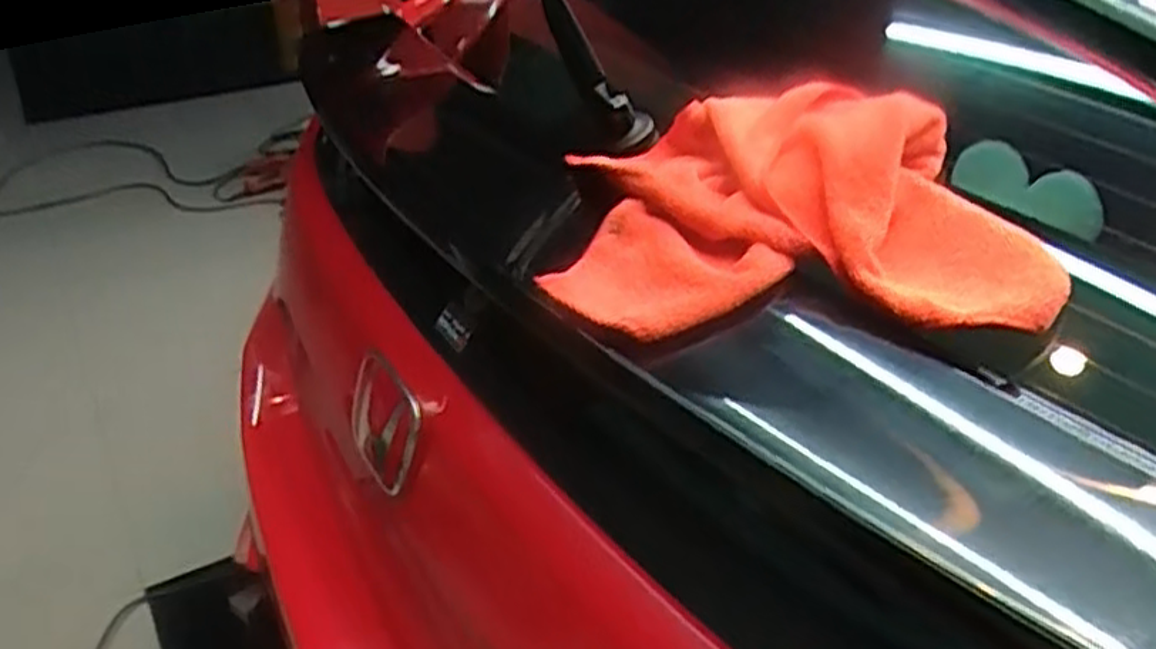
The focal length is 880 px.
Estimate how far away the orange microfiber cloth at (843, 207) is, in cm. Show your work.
Edges: (537, 284), (1065, 270)
Physical span: about 29.3 cm
Apparent span = sqrt((1065 - 537)^2 + (284 - 270)^2) = 528 px
Distance = focal length * physical span / apparent span = 880 * 29.3 / 528 = 48.8 cm
